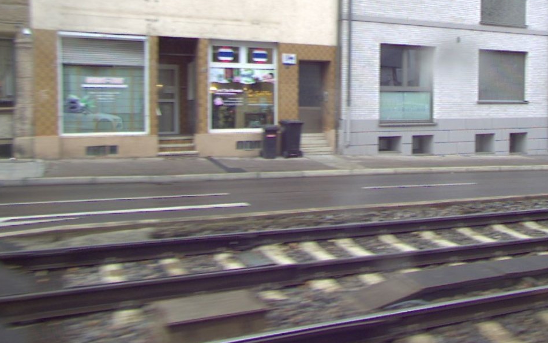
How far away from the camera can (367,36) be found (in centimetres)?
1747

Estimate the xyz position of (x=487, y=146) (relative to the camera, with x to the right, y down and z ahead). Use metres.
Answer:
(7.77, -0.86, 19.94)

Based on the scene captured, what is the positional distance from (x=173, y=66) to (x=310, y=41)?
13.8 feet

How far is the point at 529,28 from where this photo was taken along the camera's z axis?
19.8 meters

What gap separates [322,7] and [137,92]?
593 centimetres

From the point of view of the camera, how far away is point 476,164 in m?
16.4

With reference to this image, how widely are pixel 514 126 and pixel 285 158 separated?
9.66 meters

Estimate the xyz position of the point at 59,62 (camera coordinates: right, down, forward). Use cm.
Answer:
(-537, -269, 1493)

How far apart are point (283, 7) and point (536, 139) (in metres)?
11.1

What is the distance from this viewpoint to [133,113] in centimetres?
1578

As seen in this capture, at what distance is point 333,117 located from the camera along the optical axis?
17.4 meters

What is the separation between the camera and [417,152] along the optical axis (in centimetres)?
1839

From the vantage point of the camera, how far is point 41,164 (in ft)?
43.3

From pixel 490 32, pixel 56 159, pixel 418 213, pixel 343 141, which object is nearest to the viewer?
pixel 418 213

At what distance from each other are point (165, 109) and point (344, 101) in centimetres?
549

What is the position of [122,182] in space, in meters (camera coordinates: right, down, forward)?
(-3.17, 0.21, 12.60)

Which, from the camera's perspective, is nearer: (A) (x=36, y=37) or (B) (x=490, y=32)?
(A) (x=36, y=37)

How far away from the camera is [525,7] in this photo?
19696 mm

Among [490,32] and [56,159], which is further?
[490,32]

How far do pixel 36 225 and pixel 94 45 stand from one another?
450 centimetres

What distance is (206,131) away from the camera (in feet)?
52.9

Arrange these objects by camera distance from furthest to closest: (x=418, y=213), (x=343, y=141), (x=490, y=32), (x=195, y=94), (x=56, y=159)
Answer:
(x=490, y=32)
(x=343, y=141)
(x=195, y=94)
(x=56, y=159)
(x=418, y=213)

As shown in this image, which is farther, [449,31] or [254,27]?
[449,31]
